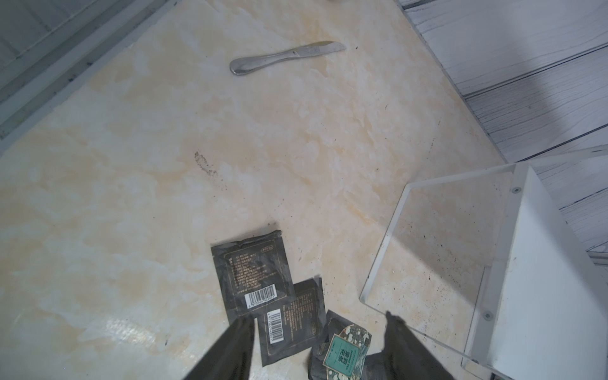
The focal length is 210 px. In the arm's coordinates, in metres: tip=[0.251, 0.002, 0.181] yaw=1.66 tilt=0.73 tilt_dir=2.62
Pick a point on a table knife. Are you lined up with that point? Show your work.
Table knife: at (286, 57)
Where the gripper would land if lowered straight down: (244, 263)
Gap right in the picture ≈ 0.047 m
Gap up in the picture ≈ 0.254 m
Picture right, in the arm's axes = (cos(yaw), sin(yaw)) = (cos(1.66), sin(1.66)) = (-0.089, 0.996)
Picture up, in the arm's axes = (-sin(yaw), cos(yaw)) = (-0.996, -0.089)
Move = gap right · picture right + gap up · picture up = 0.047 · (-0.089, 0.996) + 0.254 · (-0.996, -0.089) = (-0.257, 0.024) m
Goal = tip + move = (0.251, 0.002) + (-0.257, 0.024) = (-0.006, 0.026) m
Length of the move = √((-0.257)² + 0.024²) = 0.258 m
Lined up (within 0.02 m)? 0.258 ≥ 0.02, so no
